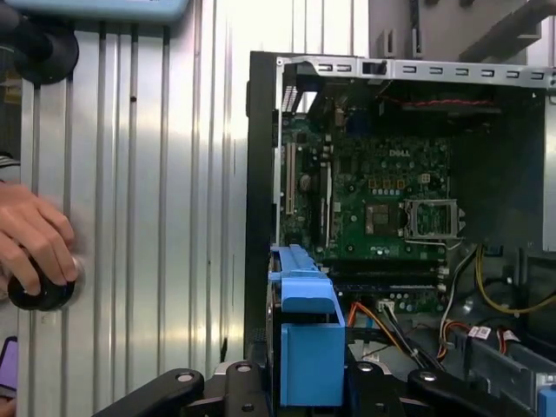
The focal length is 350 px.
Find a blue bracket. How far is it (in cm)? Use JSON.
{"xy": [314, 347], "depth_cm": 11.2}
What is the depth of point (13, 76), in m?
0.440
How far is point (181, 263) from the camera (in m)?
0.439
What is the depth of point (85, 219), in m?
0.433
